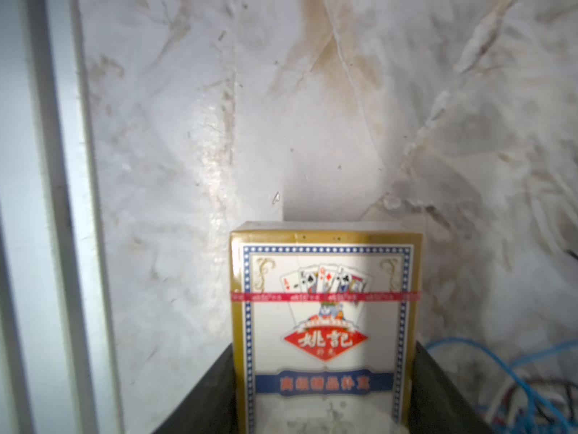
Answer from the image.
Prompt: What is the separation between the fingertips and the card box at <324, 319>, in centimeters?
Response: Looks like 2.9 centimeters.

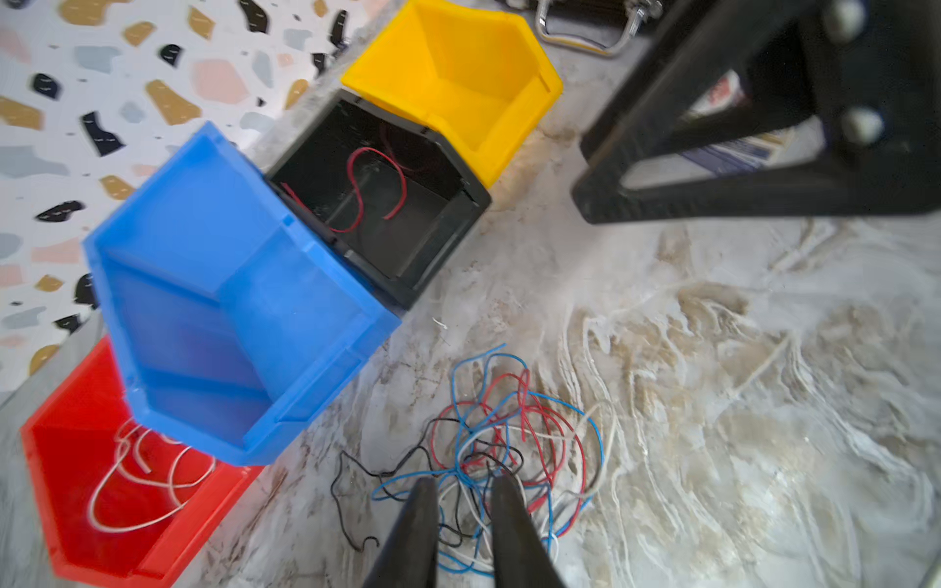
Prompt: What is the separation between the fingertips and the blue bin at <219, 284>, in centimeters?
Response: Looks like 39.3 centimeters.

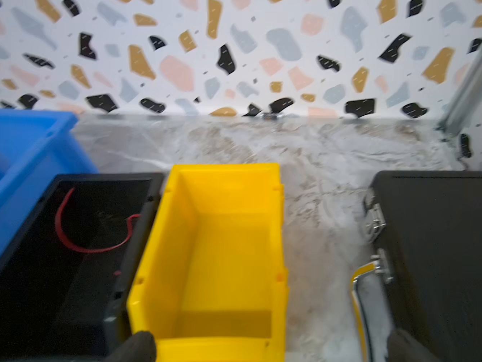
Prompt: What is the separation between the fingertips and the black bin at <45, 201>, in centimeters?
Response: Looks like 27.9 centimeters.

